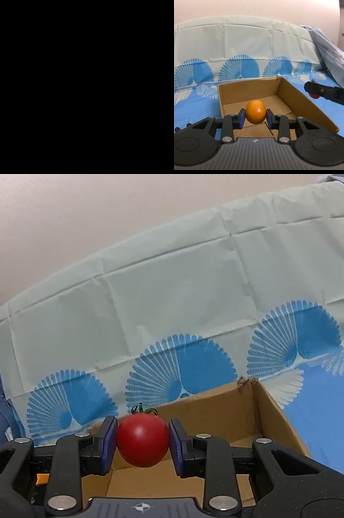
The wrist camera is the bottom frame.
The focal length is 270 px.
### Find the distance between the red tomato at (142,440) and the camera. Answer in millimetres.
The red tomato at (142,440) sits about 128 millimetres away.

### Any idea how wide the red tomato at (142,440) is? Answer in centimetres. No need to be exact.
Maybe 3 centimetres.

